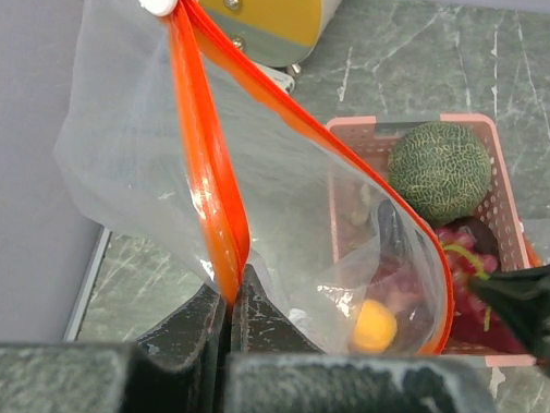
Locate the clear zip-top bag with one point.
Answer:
(149, 141)

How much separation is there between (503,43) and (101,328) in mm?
727

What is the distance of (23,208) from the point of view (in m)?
0.43

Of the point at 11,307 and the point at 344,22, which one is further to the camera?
the point at 344,22

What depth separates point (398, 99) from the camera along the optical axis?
0.65 metres

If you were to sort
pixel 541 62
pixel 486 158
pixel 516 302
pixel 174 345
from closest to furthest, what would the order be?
pixel 174 345
pixel 516 302
pixel 486 158
pixel 541 62

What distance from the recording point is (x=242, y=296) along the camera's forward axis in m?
0.11

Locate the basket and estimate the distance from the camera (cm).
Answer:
[488, 132], 53.8 cm

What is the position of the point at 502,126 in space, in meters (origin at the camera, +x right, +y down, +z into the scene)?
(0.329, -0.115, 0.630)

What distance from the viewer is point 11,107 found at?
1.281ft

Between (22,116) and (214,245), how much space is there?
0.39 meters

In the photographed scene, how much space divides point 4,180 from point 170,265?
225mm

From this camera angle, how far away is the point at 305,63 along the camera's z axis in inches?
26.56

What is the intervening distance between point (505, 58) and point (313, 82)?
30.1 cm

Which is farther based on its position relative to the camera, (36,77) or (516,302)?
(36,77)

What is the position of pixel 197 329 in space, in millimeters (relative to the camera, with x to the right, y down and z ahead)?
(-15, 24, 83)

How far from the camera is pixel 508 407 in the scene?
491 millimetres

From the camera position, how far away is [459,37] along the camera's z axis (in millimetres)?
692

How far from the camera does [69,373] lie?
0.03 meters
